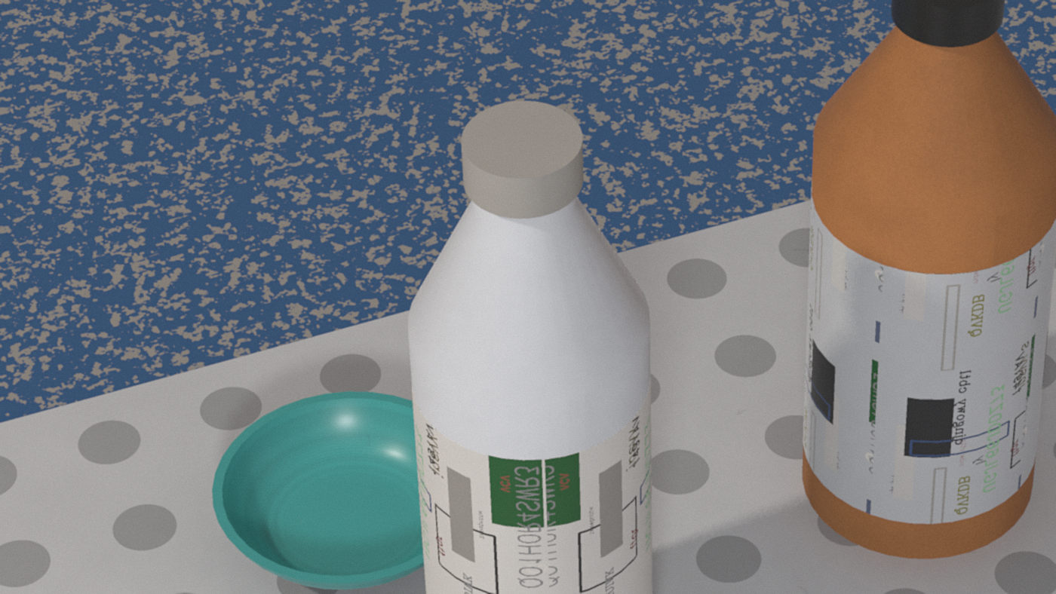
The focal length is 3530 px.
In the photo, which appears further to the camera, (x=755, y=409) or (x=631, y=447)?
(x=755, y=409)

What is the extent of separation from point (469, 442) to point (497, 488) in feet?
0.051

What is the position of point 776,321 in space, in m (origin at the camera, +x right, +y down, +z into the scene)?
(0.078, 0.008, 1.114)

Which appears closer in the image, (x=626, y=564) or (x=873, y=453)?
(x=626, y=564)

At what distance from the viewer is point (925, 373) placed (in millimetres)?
986

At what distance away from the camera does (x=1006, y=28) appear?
8.578 feet

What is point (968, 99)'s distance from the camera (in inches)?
37.06

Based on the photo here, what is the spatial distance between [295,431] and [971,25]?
0.842 ft

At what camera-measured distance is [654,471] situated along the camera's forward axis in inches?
42.00

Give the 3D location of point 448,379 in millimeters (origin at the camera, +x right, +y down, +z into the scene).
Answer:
(-20, 21, 895)

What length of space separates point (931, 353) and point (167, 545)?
23.7 cm

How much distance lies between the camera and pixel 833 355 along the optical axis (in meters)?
1.002

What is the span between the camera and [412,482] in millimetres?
1059

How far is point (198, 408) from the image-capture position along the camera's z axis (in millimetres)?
1093

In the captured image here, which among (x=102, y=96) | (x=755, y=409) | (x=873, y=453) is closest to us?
(x=873, y=453)

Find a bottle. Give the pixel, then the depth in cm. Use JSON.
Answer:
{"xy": [929, 287], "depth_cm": 96.4}

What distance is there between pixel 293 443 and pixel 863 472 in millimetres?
173

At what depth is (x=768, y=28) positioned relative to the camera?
8.605 ft
